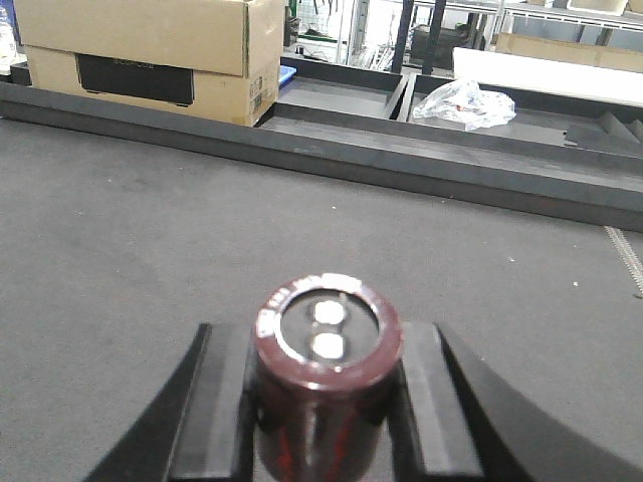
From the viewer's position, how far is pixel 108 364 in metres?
0.54

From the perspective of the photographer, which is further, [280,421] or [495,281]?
[495,281]

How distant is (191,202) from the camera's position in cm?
85.1

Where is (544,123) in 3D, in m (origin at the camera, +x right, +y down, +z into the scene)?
(0.737, -0.334, 1.629)

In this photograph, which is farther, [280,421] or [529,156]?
[529,156]

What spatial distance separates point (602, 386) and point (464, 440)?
612 millimetres

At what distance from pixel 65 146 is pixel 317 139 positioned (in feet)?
1.66

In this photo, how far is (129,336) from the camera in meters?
0.57

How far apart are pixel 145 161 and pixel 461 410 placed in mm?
972

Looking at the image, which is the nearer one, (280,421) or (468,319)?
(280,421)

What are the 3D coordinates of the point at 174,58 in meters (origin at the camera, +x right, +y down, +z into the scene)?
(-0.269, -0.311, 0.931)

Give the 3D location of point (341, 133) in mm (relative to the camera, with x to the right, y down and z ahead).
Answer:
(53, -219, 1179)

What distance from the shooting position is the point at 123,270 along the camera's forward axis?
2.219 ft

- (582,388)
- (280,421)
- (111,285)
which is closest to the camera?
(280,421)

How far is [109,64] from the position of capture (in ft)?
3.20

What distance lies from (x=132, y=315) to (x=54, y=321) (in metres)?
0.08

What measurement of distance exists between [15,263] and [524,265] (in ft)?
2.43

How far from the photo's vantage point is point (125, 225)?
772 mm

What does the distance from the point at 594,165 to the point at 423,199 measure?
462 mm

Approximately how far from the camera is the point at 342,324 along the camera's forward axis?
10.0 centimetres

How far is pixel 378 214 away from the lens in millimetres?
883

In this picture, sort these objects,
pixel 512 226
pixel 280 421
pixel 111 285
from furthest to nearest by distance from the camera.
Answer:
pixel 512 226 → pixel 111 285 → pixel 280 421

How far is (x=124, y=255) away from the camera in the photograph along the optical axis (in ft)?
2.32
